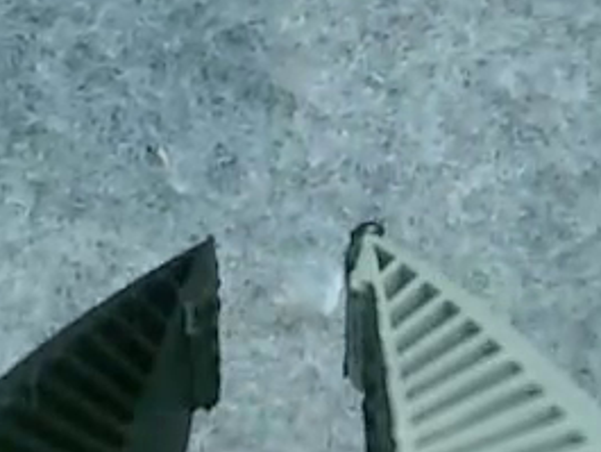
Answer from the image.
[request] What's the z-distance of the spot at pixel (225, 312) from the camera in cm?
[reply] 15.7 cm
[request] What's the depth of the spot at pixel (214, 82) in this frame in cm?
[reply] 15.1 cm
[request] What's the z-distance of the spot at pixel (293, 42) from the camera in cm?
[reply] 14.9 cm
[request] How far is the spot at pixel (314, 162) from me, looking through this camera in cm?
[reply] 15.2 cm
